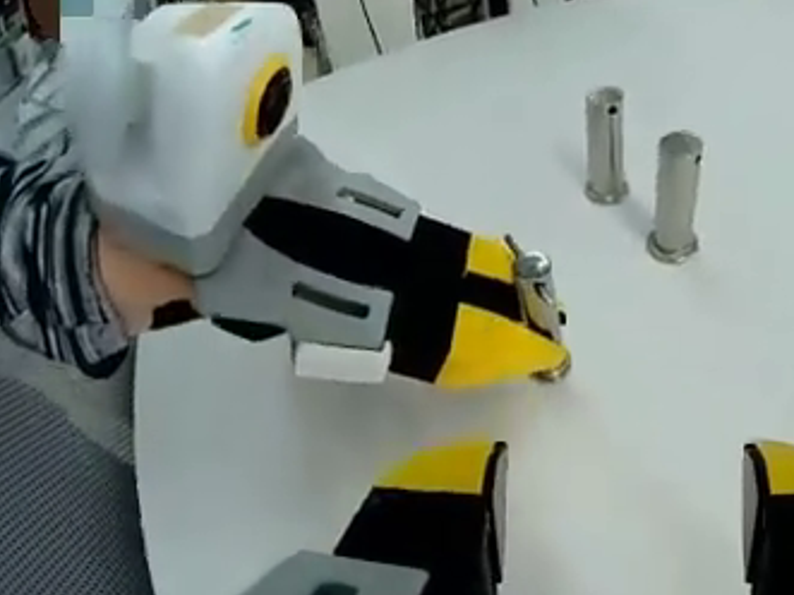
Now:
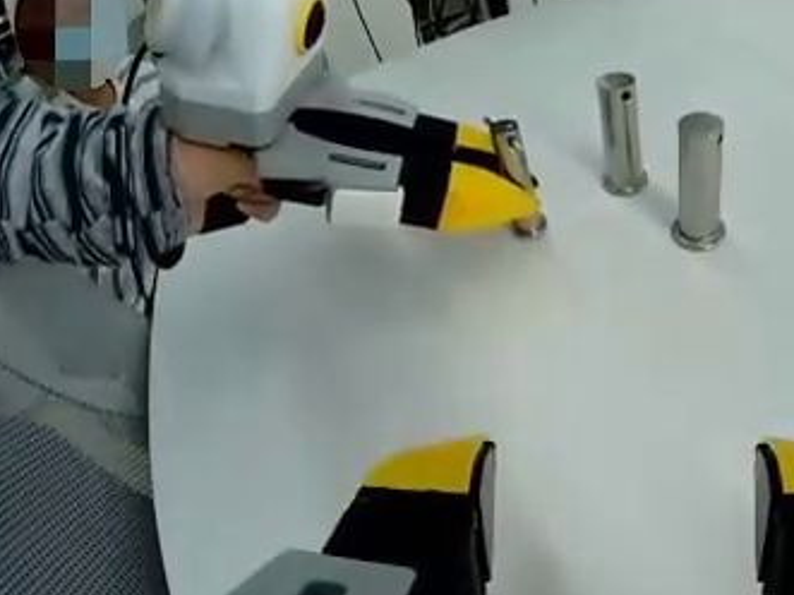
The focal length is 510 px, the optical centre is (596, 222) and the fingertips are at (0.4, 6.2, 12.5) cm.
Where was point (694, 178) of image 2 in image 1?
[672, 194]
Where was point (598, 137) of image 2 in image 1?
[583, 147]
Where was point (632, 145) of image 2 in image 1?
[615, 157]
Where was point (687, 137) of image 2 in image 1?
[667, 156]
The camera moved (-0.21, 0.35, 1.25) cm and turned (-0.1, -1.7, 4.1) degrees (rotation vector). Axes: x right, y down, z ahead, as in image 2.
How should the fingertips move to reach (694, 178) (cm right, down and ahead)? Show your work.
In image 1: (672, 194)
Lens distortion: small
Without the rotation = (672, 194) rotated by (0.1, 1.7, -4.1) degrees = (685, 187)
Parallax in x = 685 - 694 = -9 px, too small to triangulate
Depth ≈ 21.9 cm
Right of the camera = (x - centre x) · depth / focal length = (694 - 596) · 21.9 / 510 = 4.2 cm
Down from the camera = (y - centre y) · depth / focal length = (178 - 222) · 21.9 / 510 = -1.9 cm
Offset = (right, down, depth) - fingertips = (4.2, -1.9, 21.9) - (0.4, 6.2, 12.5) = (3.8, -8.1, 9.4) cm
If I closed now, would that point be between the fingertips? no
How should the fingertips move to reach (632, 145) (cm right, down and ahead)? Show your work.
In image 1: (615, 157)
Lens distortion: small
Without the rotation = (615, 157) rotated by (0.1, 1.7, -4.1) degrees = (625, 154)
Parallax in y = 154 - 145 = 9 px, too small to triangulate
Depth ≈ 26.2 cm
Right of the camera = (x - centre x) · depth / focal length = (632 - 596) · 26.2 / 510 = 1.8 cm
Down from the camera = (y - centre y) · depth / focal length = (145 - 222) · 26.2 / 510 = -4.0 cm
Offset = (right, down, depth) - fingertips = (1.8, -4.0, 26.2) - (0.4, 6.2, 12.5) = (1.4, -10.2, 13.7) cm
If I closed now, would that point be between the fingertips? no
